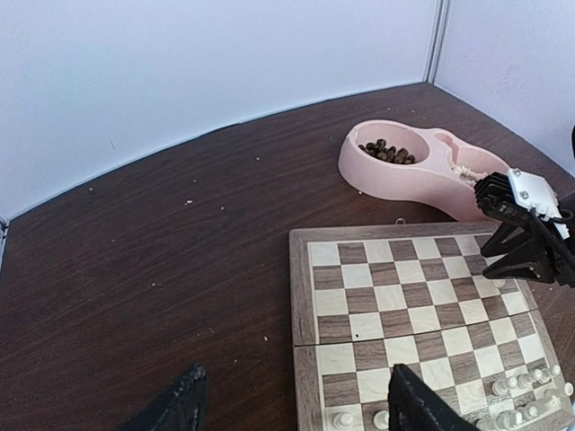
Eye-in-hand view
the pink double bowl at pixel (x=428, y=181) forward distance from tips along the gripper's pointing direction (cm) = 32.8
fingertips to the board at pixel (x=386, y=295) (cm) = 22.2
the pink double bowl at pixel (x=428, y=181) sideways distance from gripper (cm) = 18.4 right
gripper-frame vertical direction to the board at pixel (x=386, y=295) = down
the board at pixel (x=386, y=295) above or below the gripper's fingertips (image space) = above
